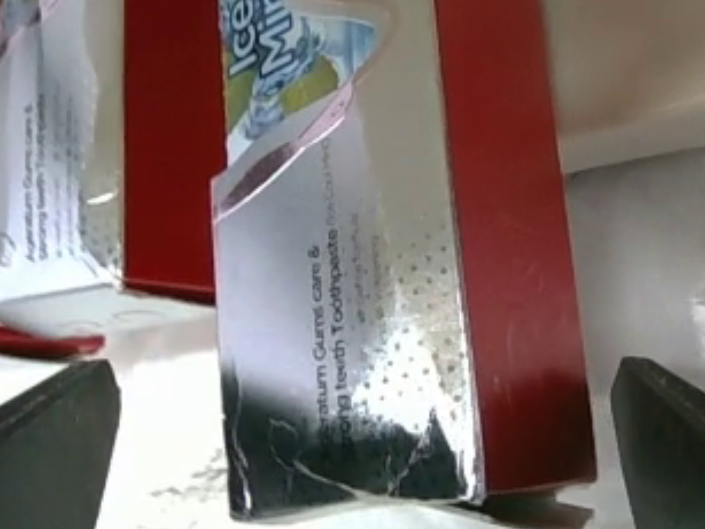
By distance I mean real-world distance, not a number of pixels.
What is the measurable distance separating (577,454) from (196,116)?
93mm

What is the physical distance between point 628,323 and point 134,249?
9.5 cm

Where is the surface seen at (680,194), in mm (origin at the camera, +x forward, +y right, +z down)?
(171, 64, -14)

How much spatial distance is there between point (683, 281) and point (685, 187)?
18 mm

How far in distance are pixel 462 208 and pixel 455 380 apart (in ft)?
0.08

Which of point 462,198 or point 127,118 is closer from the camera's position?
point 462,198

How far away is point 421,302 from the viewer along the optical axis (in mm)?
120

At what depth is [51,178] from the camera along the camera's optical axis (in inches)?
6.78

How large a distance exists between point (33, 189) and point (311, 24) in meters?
0.07

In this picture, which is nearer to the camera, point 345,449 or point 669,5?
point 345,449

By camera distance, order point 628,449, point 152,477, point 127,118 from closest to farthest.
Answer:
point 628,449
point 127,118
point 152,477

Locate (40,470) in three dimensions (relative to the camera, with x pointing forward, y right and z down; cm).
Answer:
(12.1, -4.1, 2.7)

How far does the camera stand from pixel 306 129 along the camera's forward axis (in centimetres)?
13.6

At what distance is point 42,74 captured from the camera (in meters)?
0.18

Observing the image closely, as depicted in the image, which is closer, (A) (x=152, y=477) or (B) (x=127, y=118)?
(B) (x=127, y=118)

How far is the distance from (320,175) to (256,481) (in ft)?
0.15

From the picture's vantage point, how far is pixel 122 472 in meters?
0.26

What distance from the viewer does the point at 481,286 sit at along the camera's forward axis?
12.0cm

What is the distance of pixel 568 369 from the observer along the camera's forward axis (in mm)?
131

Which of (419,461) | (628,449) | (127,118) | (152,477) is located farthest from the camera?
(152,477)

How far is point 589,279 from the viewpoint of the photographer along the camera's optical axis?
0.595 ft

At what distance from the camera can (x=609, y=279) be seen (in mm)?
179

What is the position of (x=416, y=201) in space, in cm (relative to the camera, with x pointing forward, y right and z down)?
(12.3, 0.9, -0.9)
